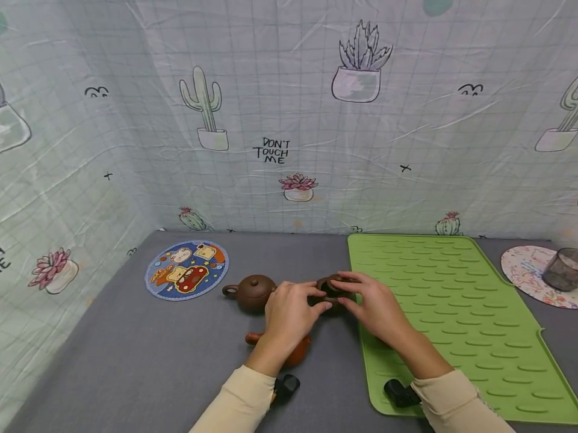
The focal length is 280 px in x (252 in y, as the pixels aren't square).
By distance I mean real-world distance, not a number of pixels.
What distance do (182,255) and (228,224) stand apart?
137 millimetres

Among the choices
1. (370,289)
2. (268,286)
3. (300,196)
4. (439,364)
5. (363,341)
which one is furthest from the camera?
(300,196)

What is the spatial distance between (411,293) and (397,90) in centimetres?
41.9

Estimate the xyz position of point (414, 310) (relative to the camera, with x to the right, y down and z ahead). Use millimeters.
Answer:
(240, 198, 534)

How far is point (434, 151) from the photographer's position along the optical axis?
20.87 inches

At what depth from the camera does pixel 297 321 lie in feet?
1.37

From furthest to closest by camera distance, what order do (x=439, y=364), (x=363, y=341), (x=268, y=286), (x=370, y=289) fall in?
(x=268, y=286), (x=363, y=341), (x=370, y=289), (x=439, y=364)

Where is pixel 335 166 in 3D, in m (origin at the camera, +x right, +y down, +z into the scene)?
(0.095, -0.113, 0.576)

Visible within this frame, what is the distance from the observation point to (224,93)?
0.49 m

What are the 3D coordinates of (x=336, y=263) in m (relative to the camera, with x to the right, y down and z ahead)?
(0.107, 0.118, 0.635)

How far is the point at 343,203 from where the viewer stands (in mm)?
643

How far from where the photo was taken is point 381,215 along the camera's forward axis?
667mm

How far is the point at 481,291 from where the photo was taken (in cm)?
56.6

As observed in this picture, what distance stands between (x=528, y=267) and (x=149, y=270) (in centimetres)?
84.4

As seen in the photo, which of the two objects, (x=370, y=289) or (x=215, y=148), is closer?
(x=370, y=289)

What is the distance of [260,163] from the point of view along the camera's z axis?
584mm

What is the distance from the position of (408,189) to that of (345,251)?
20.8 centimetres

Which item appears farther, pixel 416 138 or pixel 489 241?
pixel 489 241

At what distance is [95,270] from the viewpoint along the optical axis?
0.56 metres

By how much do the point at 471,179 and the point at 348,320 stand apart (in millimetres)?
402

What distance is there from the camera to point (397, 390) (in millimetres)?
393

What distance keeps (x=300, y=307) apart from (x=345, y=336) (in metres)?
0.14

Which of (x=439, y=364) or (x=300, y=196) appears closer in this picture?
(x=439, y=364)
